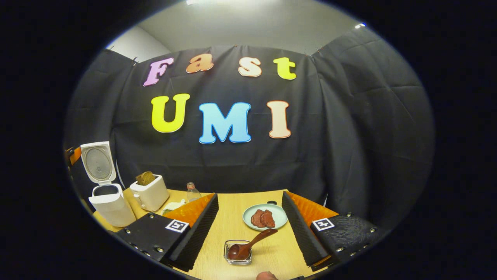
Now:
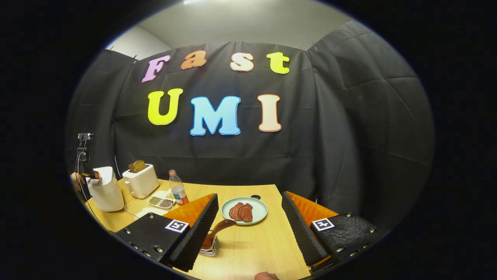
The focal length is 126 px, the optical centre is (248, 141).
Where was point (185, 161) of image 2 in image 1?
[193, 169]
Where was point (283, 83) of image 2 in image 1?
[291, 89]
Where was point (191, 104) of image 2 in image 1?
[199, 110]
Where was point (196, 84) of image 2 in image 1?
[203, 89]
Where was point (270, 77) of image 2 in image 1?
[277, 82]
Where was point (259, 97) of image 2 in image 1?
[268, 103]
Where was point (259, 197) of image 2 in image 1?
[275, 203]
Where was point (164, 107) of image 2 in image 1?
[169, 113]
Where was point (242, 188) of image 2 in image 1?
[255, 194]
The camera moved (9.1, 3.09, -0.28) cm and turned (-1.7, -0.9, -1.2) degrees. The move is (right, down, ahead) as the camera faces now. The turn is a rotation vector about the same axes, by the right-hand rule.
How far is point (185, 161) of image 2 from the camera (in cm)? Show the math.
Match in image 1: (193, 169)
Lens distortion: too large to triangulate
Depth ≈ 84.8 cm
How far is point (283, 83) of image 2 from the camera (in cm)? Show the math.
Match in image 1: (291, 89)
Lens distortion: too large to triangulate
Depth ≈ 87.3 cm
